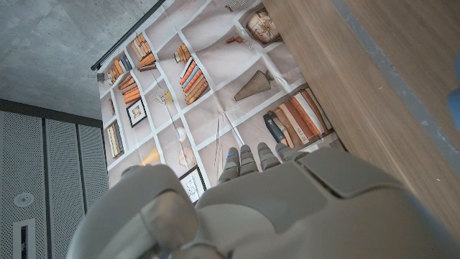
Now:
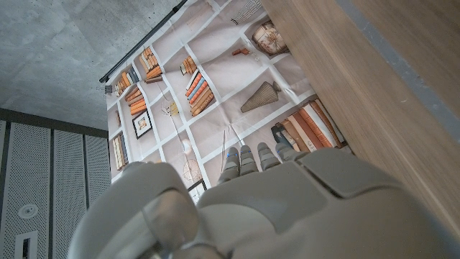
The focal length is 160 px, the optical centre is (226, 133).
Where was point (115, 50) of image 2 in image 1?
[106, 36]
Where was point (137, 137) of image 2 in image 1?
[132, 125]
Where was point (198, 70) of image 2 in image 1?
[192, 58]
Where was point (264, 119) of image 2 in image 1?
[257, 106]
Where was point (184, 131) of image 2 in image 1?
[179, 119]
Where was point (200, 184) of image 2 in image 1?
[195, 170]
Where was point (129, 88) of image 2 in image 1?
[122, 76]
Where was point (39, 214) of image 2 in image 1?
[35, 203]
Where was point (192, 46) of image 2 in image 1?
[186, 33]
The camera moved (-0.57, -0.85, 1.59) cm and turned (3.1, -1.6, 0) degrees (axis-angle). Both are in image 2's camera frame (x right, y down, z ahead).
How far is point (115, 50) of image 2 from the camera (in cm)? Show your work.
Match in image 1: (106, 36)
Lens distortion: small, but non-square pixels can throw off triangulation
Estimated depth ≈ 94.4 cm
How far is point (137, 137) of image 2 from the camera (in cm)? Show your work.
Match in image 1: (132, 125)
Lens distortion: small
Corrected for the turn = (132, 125) rotated by (-3.1, 1.6, 0) degrees = (138, 134)
Shift in y = 134 - 137 = -3 px, too small to triangulate
Estimated depth ≈ 70.1 cm
